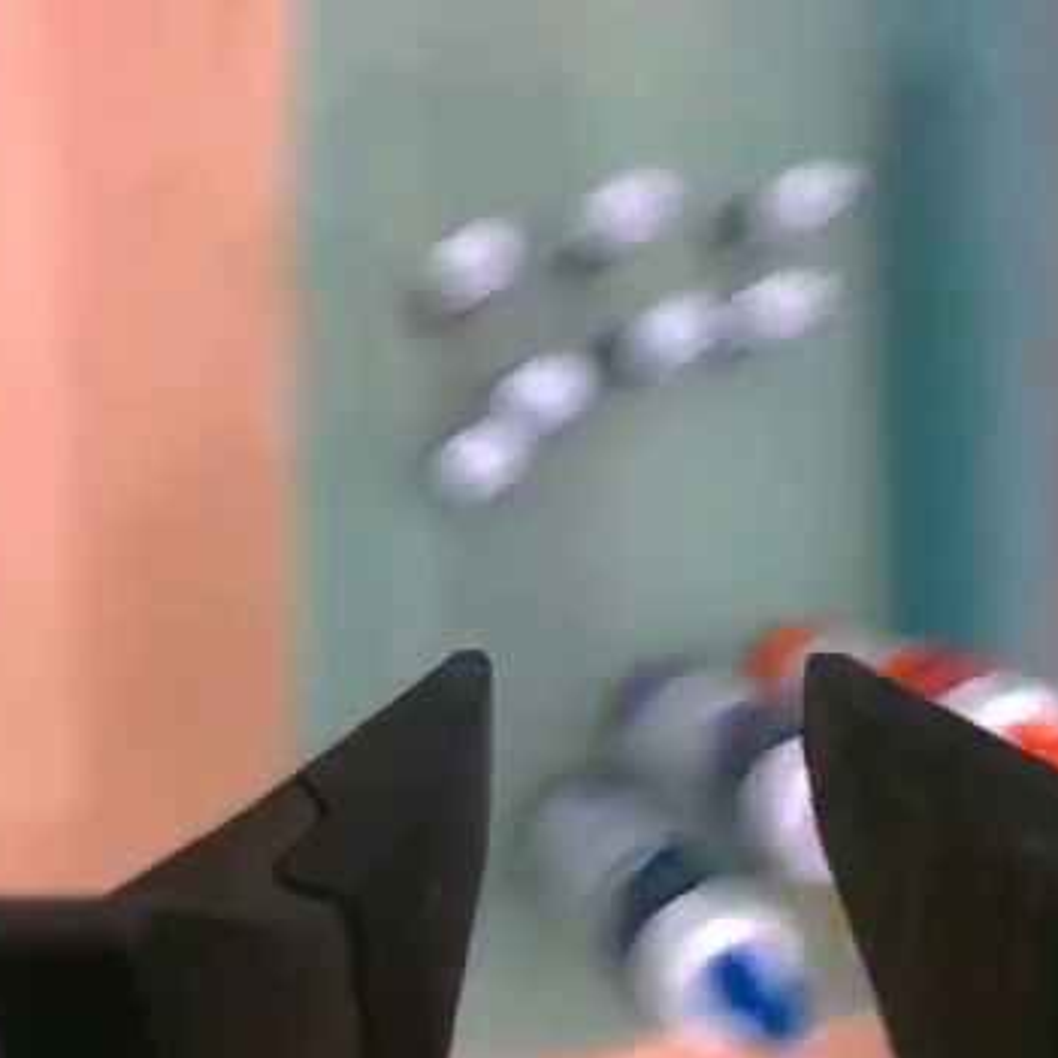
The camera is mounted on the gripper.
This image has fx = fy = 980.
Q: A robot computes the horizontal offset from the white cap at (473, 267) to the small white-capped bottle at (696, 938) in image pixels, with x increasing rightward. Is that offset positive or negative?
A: positive
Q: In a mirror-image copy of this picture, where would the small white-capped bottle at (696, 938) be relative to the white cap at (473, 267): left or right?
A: left
